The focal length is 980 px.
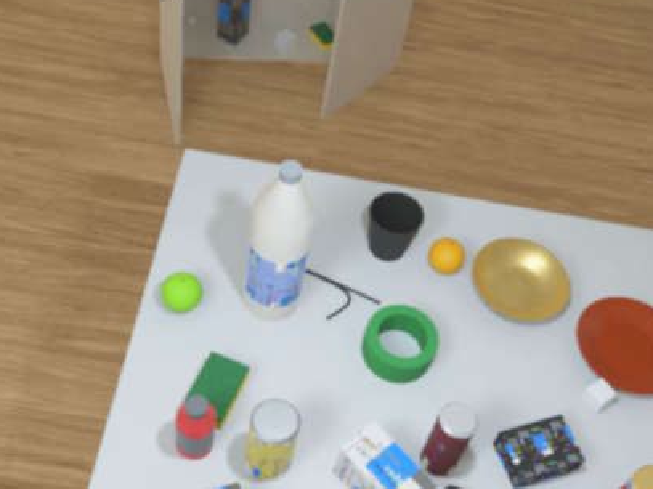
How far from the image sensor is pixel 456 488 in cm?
137.7

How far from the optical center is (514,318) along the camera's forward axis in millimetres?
1529

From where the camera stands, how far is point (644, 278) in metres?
1.657

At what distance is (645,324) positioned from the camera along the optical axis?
1.589 metres

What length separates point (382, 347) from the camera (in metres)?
1.452

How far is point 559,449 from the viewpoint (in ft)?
4.582

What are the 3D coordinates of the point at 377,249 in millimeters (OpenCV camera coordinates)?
(84, 8, 1585)

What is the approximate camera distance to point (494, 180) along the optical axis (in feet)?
9.315

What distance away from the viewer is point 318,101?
115.67 inches

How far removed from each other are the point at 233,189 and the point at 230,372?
36.9 centimetres

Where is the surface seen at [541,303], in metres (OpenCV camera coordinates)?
(0.351, 0.097, 1.589)

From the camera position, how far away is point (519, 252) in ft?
5.348

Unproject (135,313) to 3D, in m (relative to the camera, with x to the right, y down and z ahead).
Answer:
(-0.470, 0.170, 2.419)
